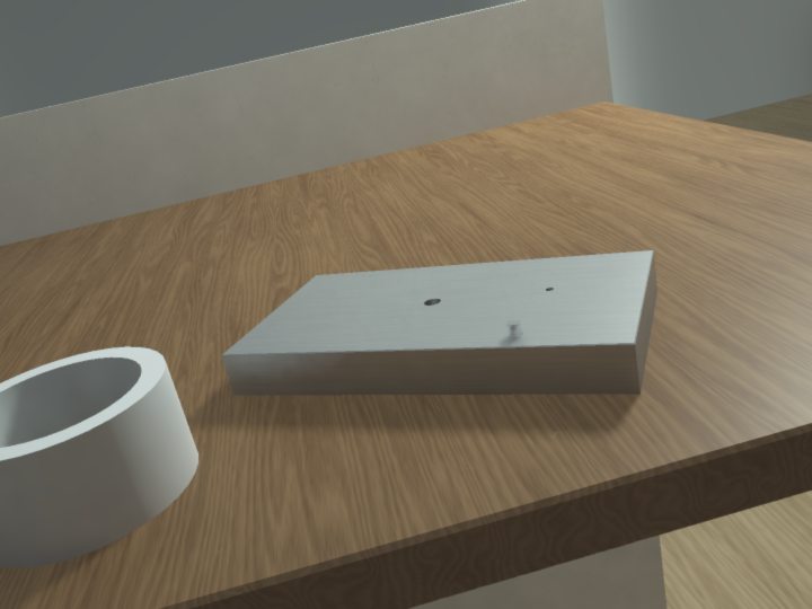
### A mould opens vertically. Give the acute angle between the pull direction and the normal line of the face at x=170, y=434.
90°

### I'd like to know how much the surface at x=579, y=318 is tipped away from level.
0°

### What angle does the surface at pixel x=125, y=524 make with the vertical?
0°

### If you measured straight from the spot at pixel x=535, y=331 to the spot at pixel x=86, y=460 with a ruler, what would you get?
19.4 centimetres

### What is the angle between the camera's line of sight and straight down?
69°

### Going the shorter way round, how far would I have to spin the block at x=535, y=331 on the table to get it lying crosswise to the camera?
21°

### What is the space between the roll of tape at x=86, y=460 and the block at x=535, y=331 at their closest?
4.0 centimetres

